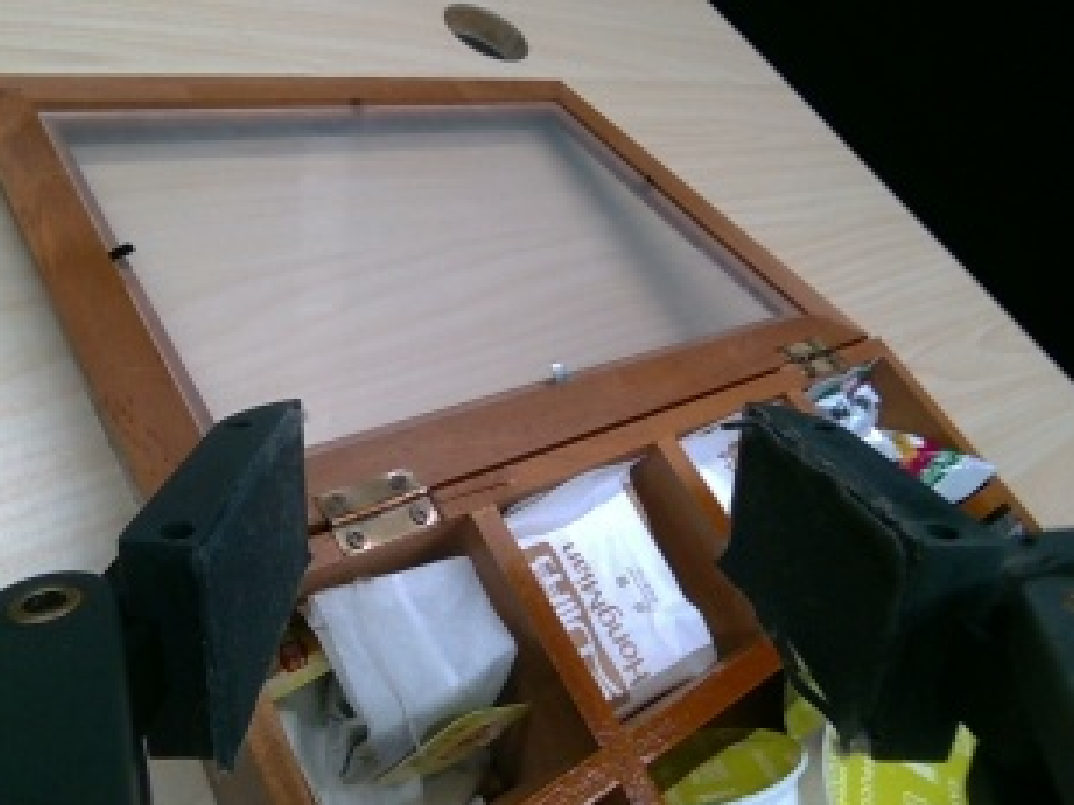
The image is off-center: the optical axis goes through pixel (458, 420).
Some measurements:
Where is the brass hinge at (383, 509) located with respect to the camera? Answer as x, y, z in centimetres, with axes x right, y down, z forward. (-1.6, 1.9, 16.5)
